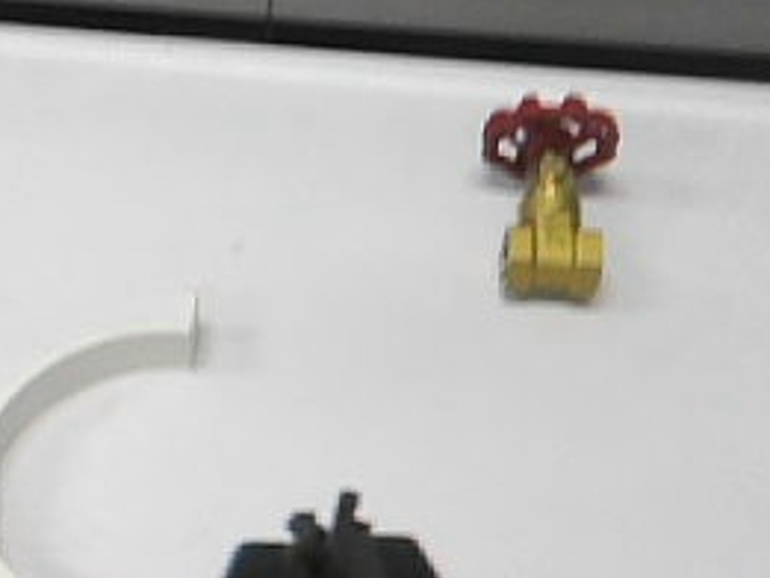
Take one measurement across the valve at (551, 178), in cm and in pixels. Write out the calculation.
Real size: about 7.1 cm
Opposite edges: (551, 107), (551, 296)
Apparent size = 296 - 107 = 189 px
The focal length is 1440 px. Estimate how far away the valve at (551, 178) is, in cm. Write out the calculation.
Distance from the camera = focal length * real size / apparent size = 1440 * 7.1 / 189 = 54.1 cm
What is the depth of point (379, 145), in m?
0.579
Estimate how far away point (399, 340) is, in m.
0.514
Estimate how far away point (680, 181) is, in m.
0.573
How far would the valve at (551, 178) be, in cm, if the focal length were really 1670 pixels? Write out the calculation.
Distance from the camera = focal length * real size / apparent size = 1670 * 7.1 / 189 = 62.7 cm
